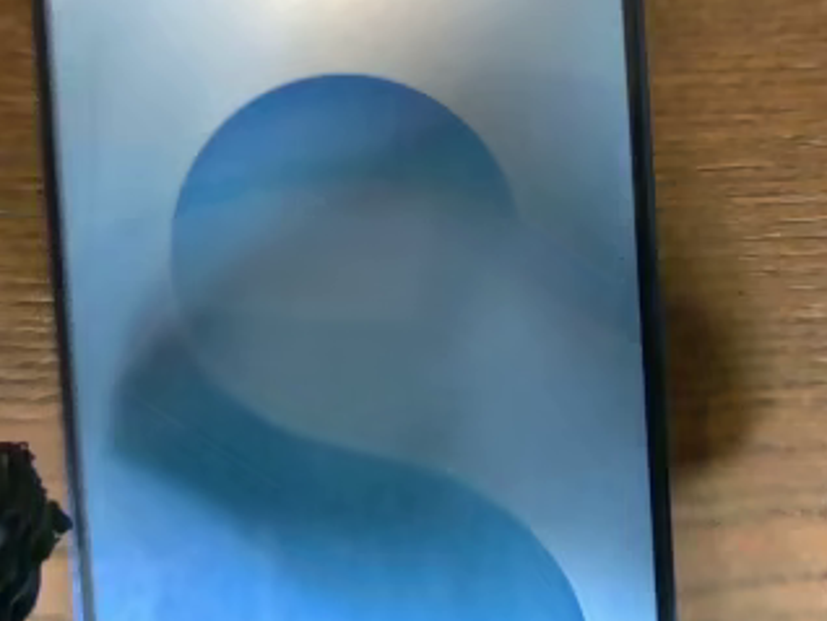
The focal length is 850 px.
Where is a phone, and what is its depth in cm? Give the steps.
Position in the image: (357, 307)
Edges: (55, 276), (650, 241)
Apparent size = sqrt((650 - 55)^2 + (276 - 241)^2) = 596 px
Actual size ≈ 7.7 cm
Depth = focal length * actual size / apparent size = 850 * 7.7 / 596 = 11.0 cm
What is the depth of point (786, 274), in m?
0.111
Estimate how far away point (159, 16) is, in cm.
10.7
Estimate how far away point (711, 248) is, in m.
0.111
